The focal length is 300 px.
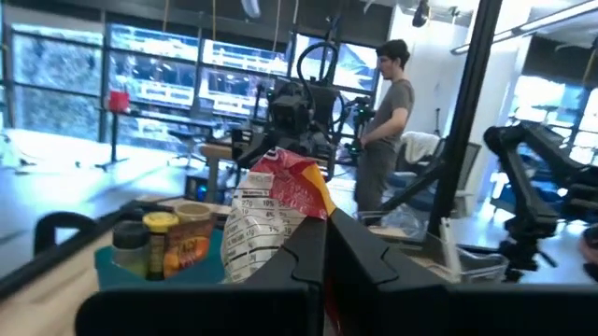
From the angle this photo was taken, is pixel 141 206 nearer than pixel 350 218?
No

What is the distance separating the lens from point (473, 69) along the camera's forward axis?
65.7 cm

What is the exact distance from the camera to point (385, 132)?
199.0cm

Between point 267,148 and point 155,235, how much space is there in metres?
0.203

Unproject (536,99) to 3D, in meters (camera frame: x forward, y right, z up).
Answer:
(4.037, 3.182, 0.965)

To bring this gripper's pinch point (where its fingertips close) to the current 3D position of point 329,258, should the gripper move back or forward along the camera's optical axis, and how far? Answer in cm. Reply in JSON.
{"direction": "back", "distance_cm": 1.9}

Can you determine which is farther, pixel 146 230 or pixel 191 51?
pixel 191 51

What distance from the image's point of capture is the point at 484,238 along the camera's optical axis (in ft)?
10.917

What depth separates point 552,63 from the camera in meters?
3.974

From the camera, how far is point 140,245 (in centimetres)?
40.4

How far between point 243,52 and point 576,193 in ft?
14.660

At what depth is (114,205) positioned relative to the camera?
9.151 ft

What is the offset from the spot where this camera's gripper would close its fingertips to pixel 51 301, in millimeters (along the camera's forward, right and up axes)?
(288, -341, -154)

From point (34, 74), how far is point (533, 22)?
659.2 cm

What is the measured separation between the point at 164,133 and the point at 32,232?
8.301ft

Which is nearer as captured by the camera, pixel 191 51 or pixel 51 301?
pixel 51 301

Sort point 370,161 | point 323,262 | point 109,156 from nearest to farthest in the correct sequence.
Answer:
point 323,262
point 370,161
point 109,156

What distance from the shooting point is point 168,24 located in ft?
14.262

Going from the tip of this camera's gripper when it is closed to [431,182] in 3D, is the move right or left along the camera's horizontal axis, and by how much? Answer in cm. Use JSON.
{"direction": "right", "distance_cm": 29.7}

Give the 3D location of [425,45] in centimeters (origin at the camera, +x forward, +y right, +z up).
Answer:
(427.1, 177.0, 178.6)

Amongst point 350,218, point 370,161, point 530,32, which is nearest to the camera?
point 350,218

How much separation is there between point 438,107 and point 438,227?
13.699 feet

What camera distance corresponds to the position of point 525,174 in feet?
2.432

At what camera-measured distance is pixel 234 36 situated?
14.548ft

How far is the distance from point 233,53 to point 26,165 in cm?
293.1

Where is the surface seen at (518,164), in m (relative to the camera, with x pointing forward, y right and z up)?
(0.746, 0.540, 0.015)

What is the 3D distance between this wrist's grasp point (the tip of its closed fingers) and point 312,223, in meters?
0.020
